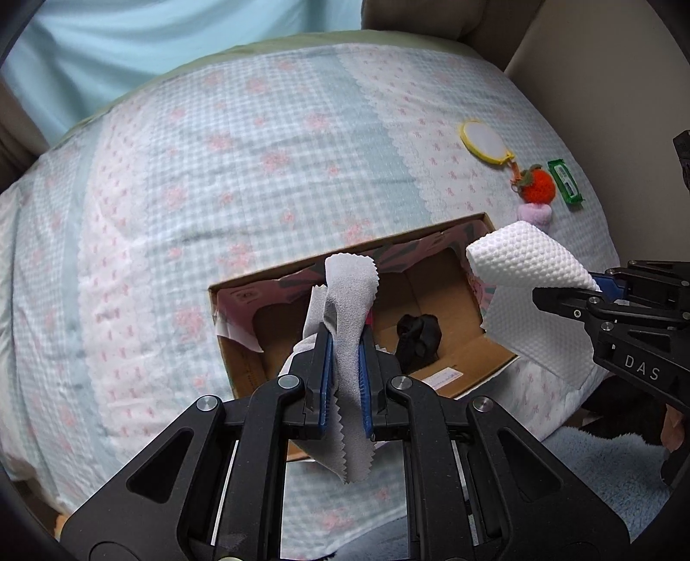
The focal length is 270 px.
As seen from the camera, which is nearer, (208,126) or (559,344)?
(559,344)

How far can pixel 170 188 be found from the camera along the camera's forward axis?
0.344 m

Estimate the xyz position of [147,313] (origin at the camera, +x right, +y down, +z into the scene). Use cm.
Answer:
(-27.7, 6.8, 29.0)

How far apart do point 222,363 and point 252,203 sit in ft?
0.721

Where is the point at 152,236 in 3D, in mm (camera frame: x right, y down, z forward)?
(-292, -41, 320)

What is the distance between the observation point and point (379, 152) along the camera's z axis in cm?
40.2

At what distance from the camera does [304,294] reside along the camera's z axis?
1.016ft

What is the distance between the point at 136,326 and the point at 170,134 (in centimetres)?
34.4

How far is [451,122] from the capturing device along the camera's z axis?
1.457 feet

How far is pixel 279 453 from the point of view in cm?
5.0

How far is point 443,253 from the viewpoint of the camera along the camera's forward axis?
1.170 ft

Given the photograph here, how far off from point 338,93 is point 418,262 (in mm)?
349

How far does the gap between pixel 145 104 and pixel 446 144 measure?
0.649 m

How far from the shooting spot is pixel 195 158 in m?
0.362

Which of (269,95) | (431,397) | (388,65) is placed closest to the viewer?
(431,397)

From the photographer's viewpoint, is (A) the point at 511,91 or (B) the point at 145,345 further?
(A) the point at 511,91

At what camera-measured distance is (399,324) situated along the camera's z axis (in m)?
0.317

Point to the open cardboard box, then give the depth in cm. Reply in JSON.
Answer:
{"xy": [242, 371], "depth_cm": 22.1}

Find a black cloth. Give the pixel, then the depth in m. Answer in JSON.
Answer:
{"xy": [421, 339], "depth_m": 0.291}
